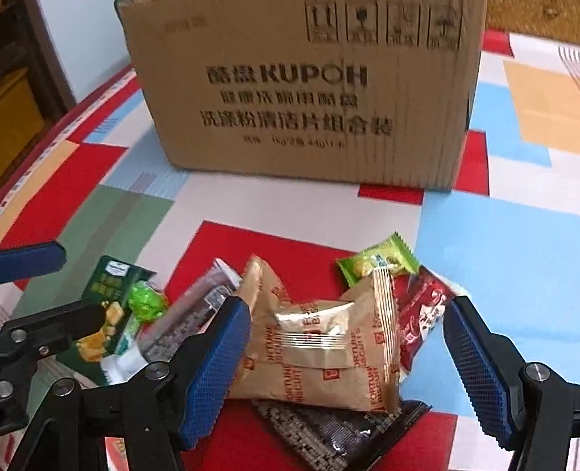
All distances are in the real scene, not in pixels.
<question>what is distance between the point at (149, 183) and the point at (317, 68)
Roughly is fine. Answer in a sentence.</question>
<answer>From the point at (149, 183) to the point at (317, 68) it is 0.19 metres.</answer>
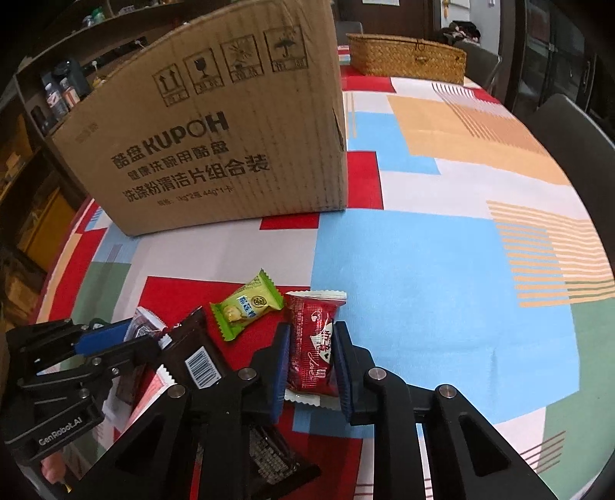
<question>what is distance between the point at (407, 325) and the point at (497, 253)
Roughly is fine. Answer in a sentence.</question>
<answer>From the point at (407, 325) to the point at (497, 253) it is 0.10 metres.</answer>
